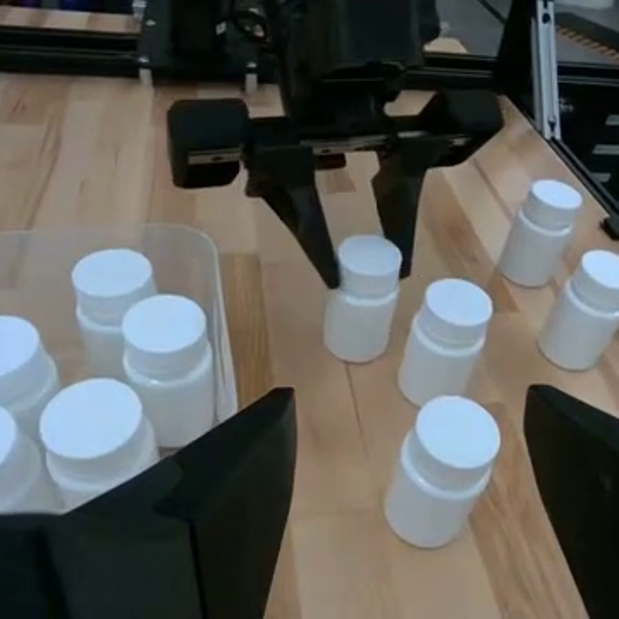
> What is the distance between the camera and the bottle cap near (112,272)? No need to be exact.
around 262 millimetres
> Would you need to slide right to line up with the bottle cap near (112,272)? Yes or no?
no
